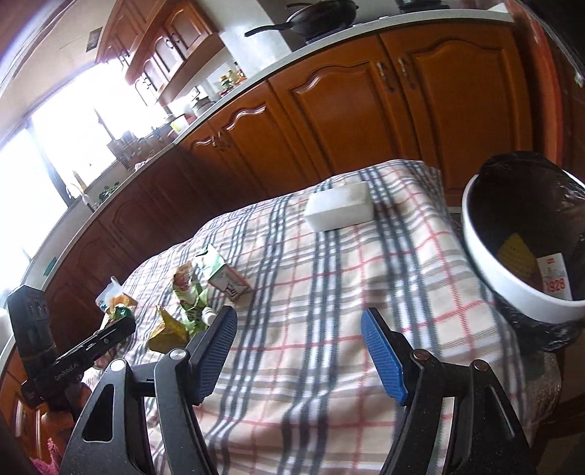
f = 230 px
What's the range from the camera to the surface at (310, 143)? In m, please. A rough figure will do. 0.85 m
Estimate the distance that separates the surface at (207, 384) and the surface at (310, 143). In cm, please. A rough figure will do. 93 cm
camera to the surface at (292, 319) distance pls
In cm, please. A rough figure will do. 21 cm
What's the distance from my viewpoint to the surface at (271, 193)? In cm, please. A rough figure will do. 121 cm
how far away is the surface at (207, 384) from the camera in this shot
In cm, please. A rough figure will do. 7 cm
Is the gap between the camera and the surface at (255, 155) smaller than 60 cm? no
